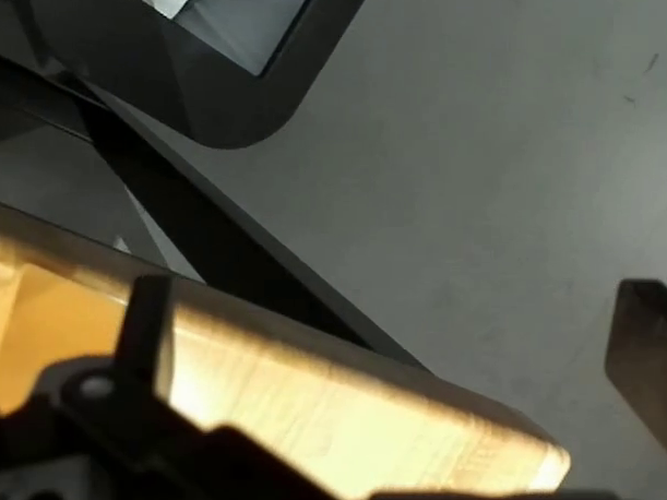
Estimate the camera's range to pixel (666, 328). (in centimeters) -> ~14.7 centimeters
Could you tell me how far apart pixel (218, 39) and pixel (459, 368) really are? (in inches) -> ~40.9 inches
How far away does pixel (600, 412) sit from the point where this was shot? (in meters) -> ~1.969 meters
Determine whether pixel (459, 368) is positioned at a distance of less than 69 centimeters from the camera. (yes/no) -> no
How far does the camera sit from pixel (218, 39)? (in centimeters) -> ~85.4 centimeters
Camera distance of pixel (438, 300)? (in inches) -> ~63.3 inches
